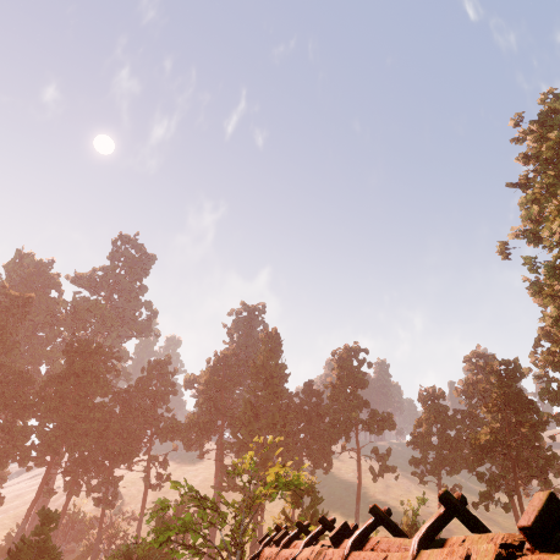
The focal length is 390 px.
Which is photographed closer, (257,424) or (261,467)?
(261,467)

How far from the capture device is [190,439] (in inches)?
2189

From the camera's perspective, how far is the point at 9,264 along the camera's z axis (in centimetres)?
8674

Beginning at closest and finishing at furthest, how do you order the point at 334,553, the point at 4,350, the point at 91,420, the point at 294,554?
the point at 334,553 < the point at 294,554 < the point at 91,420 < the point at 4,350

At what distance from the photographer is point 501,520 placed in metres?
69.0

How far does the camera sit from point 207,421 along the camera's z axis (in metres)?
54.5

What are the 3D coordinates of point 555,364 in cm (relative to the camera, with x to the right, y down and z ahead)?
(3131, 977, 4063)

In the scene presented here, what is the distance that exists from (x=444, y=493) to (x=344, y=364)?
54.8 m

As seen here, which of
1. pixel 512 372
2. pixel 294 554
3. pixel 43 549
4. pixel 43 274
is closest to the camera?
pixel 294 554

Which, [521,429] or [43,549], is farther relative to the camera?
[521,429]

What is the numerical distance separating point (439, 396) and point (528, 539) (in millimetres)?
56059

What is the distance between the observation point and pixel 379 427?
52.7m

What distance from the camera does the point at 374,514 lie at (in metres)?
4.84

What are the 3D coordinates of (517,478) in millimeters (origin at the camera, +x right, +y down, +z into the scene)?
(23585, 19796, 35114)

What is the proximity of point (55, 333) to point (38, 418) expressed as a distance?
23247 mm

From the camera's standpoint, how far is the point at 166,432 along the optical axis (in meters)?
57.0

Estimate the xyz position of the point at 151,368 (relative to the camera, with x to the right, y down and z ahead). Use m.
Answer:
(-20.05, 14.51, 63.80)

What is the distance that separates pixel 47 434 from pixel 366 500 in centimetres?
5804

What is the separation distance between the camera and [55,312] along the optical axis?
70.6 meters

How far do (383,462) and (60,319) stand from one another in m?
59.7

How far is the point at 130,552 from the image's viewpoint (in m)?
30.7

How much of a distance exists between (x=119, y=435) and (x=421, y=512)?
53787mm

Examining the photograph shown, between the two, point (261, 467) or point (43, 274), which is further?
point (43, 274)
